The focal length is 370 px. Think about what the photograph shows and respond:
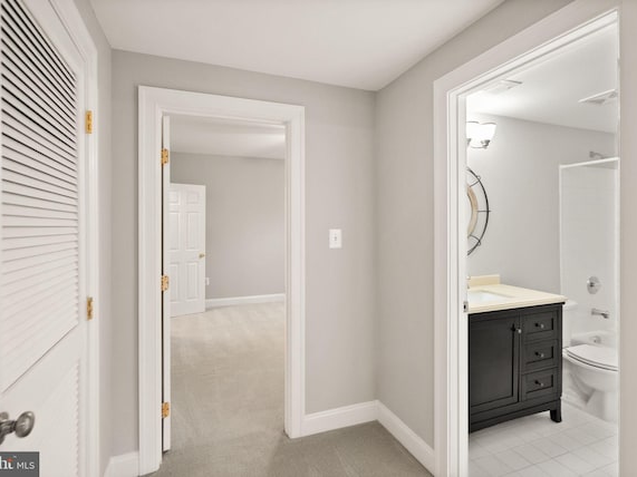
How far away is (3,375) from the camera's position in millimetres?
905

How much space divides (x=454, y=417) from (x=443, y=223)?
1.04 metres

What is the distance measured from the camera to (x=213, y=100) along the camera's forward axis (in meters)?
2.20

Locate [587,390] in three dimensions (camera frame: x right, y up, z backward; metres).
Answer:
(2.06, -1.17, -2.84)

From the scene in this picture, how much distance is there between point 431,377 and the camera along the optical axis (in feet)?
6.99

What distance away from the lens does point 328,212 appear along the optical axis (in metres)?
2.51

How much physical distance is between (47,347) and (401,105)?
2.17 metres

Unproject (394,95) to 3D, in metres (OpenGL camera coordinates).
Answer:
(0.50, 0.94, -2.43)

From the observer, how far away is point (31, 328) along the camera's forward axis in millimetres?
1076

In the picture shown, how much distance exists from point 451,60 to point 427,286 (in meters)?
1.22

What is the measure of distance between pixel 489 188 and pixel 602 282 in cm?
153

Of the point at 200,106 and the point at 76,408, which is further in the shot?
the point at 200,106

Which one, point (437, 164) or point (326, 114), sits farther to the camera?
point (326, 114)

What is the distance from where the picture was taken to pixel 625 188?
118 centimetres

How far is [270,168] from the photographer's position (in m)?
6.65

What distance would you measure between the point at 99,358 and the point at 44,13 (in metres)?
1.40

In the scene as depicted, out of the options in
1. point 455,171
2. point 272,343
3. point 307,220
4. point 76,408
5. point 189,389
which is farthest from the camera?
point 272,343

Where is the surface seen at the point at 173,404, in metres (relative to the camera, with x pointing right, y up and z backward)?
(-1.11, -1.27, -2.86)

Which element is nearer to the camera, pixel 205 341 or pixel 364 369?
pixel 364 369

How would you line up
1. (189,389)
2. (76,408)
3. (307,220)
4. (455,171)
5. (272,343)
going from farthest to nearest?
(272,343)
(189,389)
(307,220)
(455,171)
(76,408)

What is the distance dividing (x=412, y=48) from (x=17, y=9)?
1723mm

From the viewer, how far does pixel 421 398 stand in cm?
221

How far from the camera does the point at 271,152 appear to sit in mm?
5982
